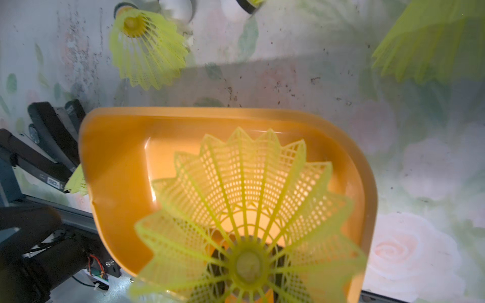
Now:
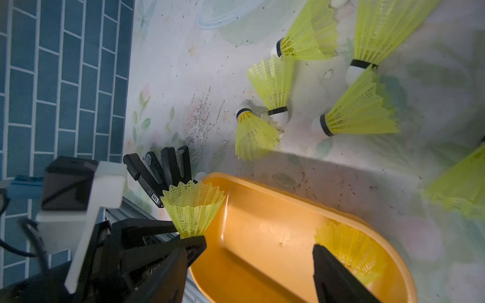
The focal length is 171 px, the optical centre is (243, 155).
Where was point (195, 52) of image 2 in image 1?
out of view
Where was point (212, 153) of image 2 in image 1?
[112, 99]
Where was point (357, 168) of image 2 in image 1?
[292, 58]
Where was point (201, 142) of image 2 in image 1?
[93, 86]
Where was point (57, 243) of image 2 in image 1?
out of view
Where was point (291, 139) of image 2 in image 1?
[205, 43]
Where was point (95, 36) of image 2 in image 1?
out of view
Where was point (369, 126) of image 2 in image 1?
out of view
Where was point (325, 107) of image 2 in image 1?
out of view
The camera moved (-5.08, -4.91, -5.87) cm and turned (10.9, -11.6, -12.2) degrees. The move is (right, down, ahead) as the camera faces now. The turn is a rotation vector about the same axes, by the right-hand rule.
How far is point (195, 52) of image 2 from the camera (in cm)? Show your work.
In image 1: out of view, so can't triangulate
Depth by eye: about 35.4 cm
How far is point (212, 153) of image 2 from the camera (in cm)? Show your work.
In image 1: (112, 99)
Lens distortion: small
Corrected for the turn = (112, 99) rotated by (-10.9, 11.6, 12.2) degrees = (174, 119)
Parallax in x = 174 - 212 = -38 px
Pixels from centre = 174 - 243 = -69 px
Depth = (focal length * move right - pixels from centre * move ahead) / parallax = (171 * (-5.08) - (-69) * (-5.87)) / (-38) = (-868.68 - 405.03) / (-38) = -1273.71 / (-38) = 33.5 cm
